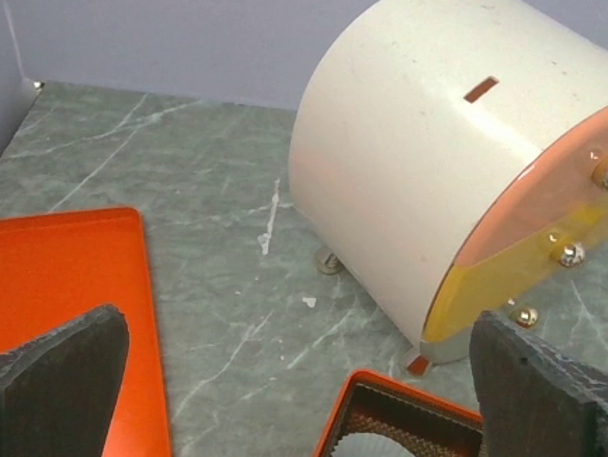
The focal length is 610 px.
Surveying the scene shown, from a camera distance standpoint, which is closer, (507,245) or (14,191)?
(507,245)

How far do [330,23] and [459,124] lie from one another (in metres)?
0.341

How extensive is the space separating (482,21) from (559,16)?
0.933ft

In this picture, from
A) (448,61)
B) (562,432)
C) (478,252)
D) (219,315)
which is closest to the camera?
(562,432)

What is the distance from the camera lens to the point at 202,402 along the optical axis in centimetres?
46.2

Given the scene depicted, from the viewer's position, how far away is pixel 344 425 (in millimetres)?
430

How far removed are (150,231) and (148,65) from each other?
228mm

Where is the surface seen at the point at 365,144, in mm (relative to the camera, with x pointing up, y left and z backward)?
(54, -40, -393)

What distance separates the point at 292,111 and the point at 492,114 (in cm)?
39.8

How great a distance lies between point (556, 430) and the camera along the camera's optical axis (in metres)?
0.094

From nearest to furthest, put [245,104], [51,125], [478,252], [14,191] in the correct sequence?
[478,252]
[14,191]
[51,125]
[245,104]

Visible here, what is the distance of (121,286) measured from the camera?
0.525 metres

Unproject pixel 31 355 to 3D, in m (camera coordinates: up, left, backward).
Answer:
(-0.022, 0.048, -0.107)

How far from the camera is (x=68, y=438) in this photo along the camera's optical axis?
0.114m

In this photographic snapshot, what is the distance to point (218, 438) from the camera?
44.5 centimetres

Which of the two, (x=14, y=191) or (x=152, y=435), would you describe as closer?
(x=152, y=435)

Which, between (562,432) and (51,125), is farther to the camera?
(51,125)

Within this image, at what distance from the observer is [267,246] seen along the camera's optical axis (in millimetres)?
572

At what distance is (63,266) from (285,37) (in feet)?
1.087

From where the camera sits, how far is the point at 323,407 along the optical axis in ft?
1.536

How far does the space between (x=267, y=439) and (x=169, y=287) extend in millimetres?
163

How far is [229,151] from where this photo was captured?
65.9 cm

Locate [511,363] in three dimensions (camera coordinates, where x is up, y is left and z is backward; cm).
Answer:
(-2.6, -4.0, -11.6)
